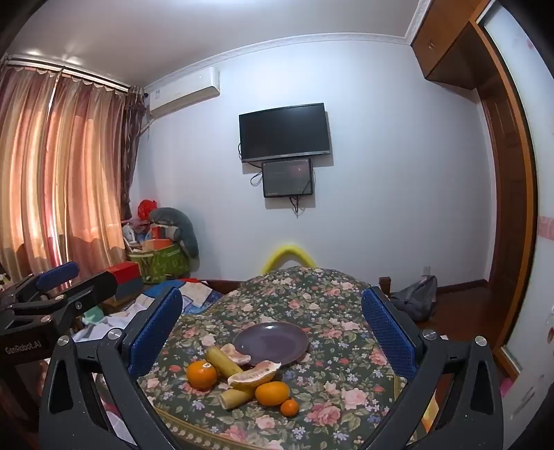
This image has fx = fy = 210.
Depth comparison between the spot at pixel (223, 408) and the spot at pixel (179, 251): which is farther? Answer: spot at pixel (179, 251)
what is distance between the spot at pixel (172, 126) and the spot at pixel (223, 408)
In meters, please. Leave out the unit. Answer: 2.33
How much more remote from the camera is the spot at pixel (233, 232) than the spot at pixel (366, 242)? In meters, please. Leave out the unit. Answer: 0.26
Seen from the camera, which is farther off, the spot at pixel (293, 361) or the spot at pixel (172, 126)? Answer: spot at pixel (172, 126)
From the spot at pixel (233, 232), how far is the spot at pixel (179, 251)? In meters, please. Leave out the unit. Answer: 0.55
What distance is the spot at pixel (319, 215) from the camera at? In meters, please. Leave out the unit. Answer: 1.68
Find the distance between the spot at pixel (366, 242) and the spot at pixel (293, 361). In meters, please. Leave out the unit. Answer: 1.41
